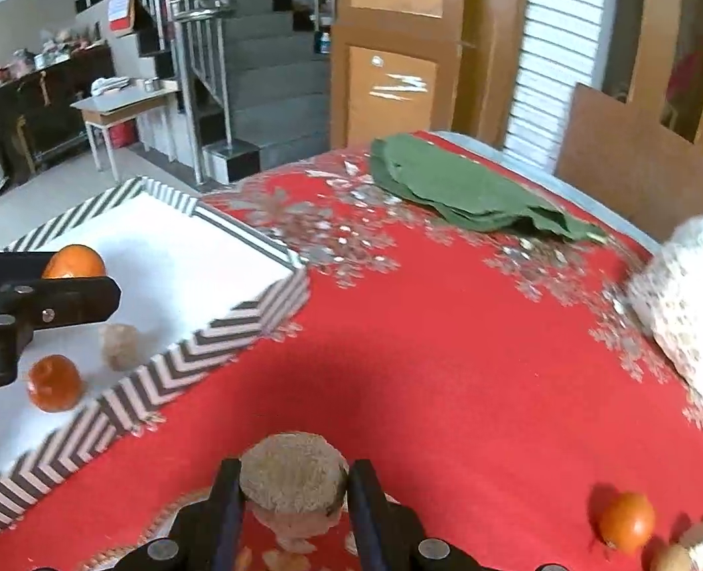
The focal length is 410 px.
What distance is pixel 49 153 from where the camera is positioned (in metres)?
2.377

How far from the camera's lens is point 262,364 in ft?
0.768

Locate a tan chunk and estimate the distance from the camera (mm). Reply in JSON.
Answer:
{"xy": [294, 481], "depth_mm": 101}

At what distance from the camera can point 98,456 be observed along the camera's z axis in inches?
6.85

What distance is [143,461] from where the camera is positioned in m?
0.176

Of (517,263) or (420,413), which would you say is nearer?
(420,413)

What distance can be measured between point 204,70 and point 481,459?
7.308ft

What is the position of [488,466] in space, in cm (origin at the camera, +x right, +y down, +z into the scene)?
(7.7, 9.2, 19.6)

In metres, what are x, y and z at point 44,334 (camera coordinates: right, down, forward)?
(-0.220, 0.025, 0.233)

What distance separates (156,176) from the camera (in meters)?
2.180

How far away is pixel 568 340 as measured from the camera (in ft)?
0.915

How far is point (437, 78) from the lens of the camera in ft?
3.033

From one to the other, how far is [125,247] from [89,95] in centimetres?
311.3

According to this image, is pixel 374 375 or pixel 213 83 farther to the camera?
pixel 213 83

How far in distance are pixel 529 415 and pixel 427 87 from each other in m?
0.946

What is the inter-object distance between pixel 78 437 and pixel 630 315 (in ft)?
1.403

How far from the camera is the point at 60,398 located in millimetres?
178

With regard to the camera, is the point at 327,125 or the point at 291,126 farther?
the point at 327,125
